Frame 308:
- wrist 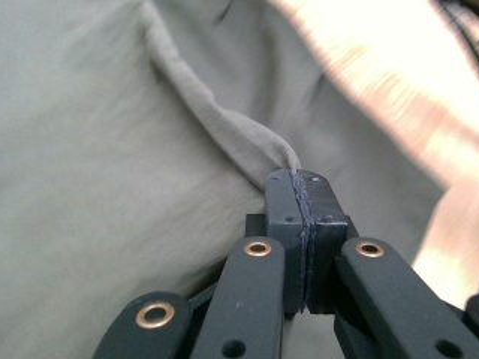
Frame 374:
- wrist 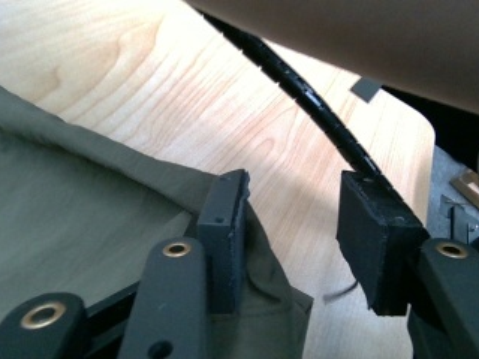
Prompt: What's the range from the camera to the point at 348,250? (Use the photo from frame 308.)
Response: 74 millimetres

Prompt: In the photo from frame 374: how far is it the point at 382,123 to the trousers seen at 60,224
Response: 253 millimetres

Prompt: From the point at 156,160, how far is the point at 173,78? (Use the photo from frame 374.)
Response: 84 millimetres

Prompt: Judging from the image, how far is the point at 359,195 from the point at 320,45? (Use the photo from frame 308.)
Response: 148 millimetres

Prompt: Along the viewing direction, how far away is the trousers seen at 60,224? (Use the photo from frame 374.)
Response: 147 millimetres

